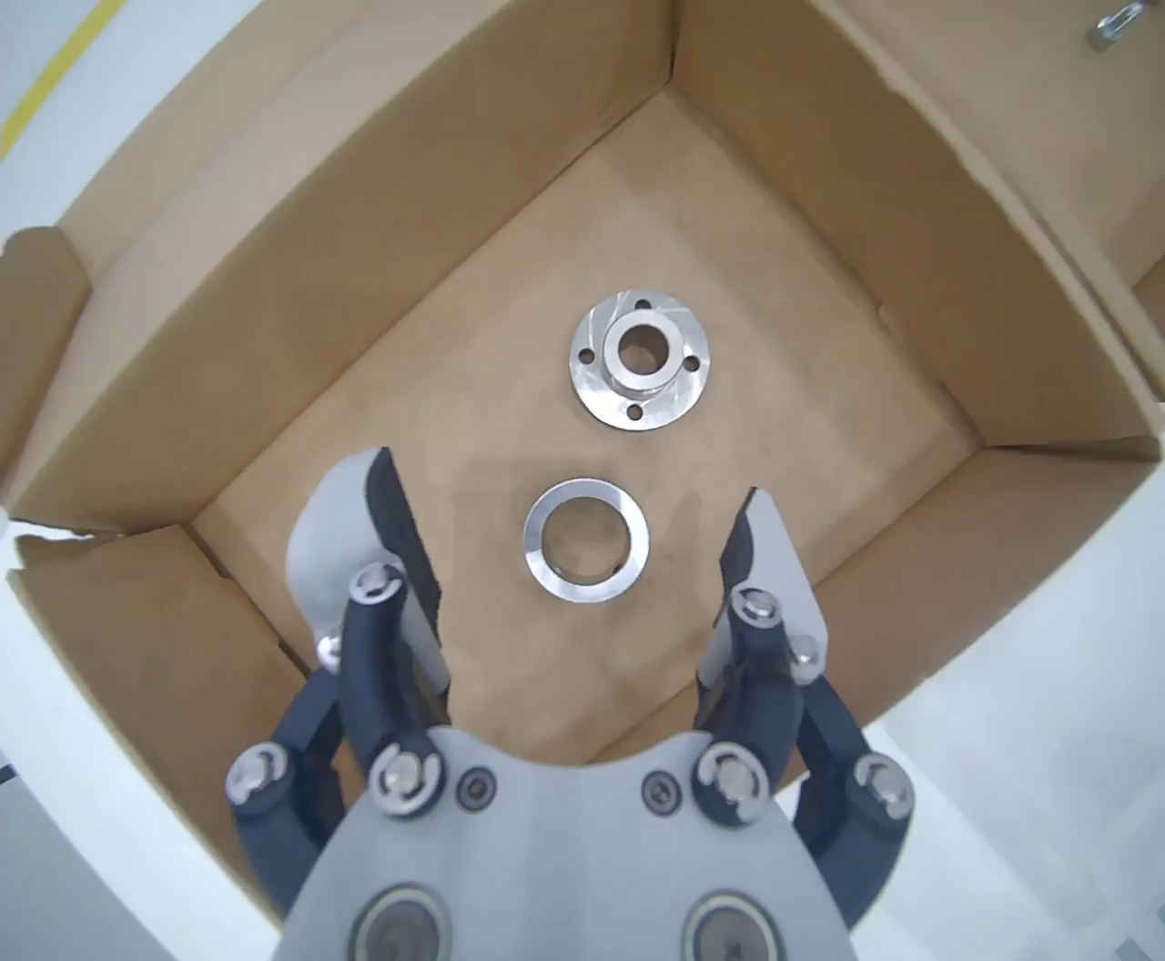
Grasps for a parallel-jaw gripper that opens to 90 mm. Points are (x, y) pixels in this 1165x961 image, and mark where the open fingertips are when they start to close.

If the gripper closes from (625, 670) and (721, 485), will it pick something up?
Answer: No

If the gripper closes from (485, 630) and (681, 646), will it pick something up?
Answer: No

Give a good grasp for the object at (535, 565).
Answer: [[502, 524], [672, 552]]

